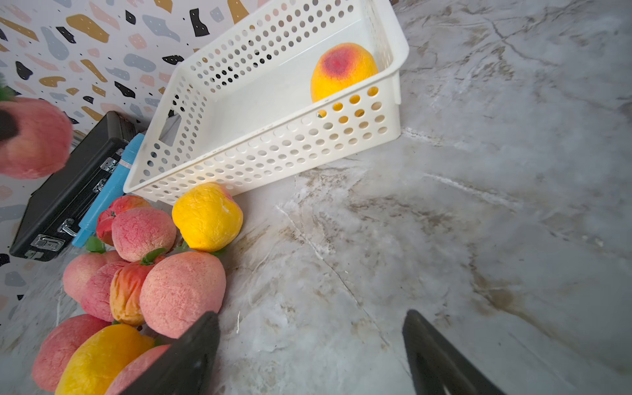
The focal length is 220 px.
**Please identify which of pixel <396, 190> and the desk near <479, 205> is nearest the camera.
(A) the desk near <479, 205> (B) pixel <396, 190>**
A

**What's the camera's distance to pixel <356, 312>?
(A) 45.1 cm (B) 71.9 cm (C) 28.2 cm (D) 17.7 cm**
D

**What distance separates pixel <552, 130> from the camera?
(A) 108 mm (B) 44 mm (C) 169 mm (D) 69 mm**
C

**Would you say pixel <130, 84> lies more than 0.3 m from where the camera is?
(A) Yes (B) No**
A

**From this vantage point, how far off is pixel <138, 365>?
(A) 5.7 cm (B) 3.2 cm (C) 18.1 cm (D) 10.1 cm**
C

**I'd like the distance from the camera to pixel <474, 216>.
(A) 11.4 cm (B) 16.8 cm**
B

